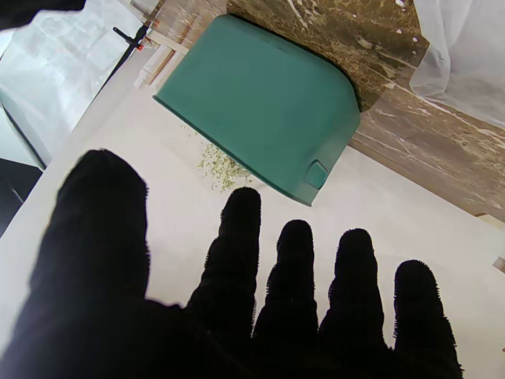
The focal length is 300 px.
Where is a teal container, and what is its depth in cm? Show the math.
Location: (257, 93)
Edge pixels: (229, 155), (307, 51)
Span in pixels = sqrt((307 - 229)^2 + (155 - 51)^2) = 130 px
Physical span: about 14.2 cm
Depth = focal length * physical span / span in pixels = 300 * 14.2 / 130 = 32.8 cm
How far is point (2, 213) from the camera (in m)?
2.729
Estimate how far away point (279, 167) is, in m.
0.311
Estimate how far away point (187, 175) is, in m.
0.840
